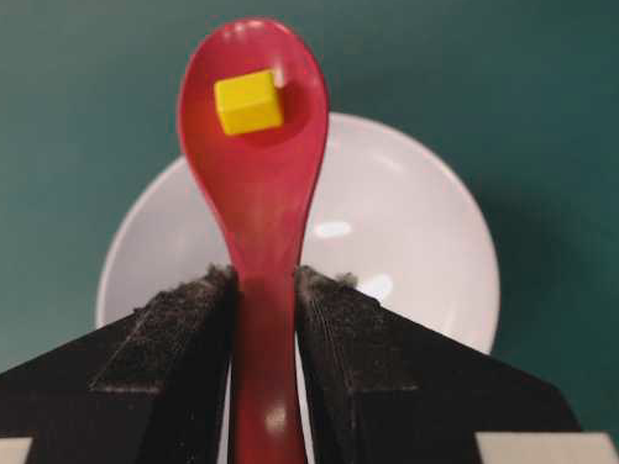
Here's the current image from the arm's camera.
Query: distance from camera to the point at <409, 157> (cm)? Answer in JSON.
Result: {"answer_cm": 33.2}
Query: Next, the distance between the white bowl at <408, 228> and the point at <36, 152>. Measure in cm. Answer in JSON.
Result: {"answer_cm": 21.5}
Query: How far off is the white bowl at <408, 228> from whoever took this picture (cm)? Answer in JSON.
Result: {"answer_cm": 34.9}
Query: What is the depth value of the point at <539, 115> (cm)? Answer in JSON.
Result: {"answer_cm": 38.9}
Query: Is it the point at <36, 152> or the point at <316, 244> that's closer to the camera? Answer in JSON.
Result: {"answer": "point at <316, 244>"}
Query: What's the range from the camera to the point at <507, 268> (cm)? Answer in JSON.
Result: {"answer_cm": 36.0}
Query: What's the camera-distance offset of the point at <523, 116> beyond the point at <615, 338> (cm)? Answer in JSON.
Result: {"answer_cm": 5.2}
